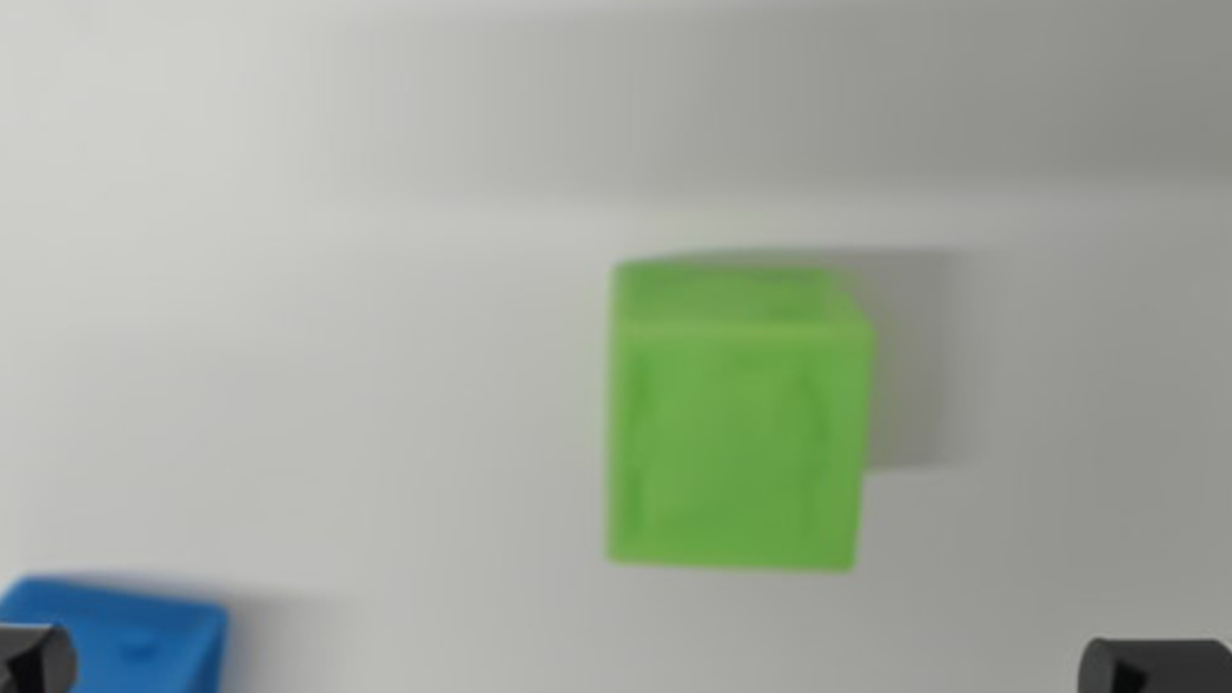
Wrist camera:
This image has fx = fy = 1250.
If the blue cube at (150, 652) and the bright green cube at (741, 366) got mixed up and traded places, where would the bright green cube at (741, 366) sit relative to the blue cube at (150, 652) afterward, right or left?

left

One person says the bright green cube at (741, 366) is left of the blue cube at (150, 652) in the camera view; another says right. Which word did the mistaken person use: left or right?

left

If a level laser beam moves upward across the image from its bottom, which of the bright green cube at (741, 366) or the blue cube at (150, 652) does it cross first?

the blue cube

